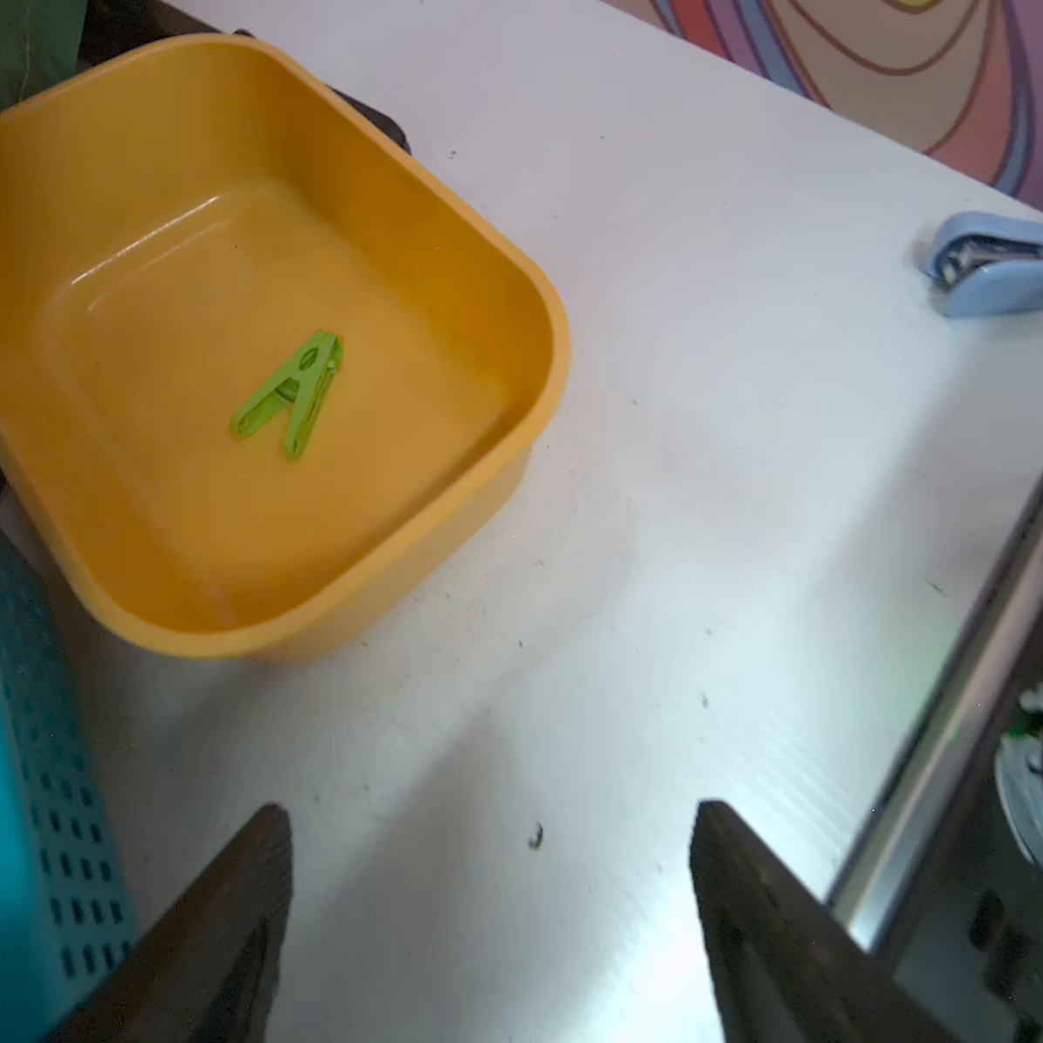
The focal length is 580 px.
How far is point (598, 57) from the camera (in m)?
0.356
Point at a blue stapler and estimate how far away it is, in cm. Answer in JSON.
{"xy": [1008, 261], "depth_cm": 25.2}
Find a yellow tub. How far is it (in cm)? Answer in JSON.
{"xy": [547, 307], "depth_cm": 18.9}
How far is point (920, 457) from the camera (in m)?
0.241
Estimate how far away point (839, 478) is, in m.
0.238
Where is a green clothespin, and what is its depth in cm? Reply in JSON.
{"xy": [290, 399], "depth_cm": 24.5}
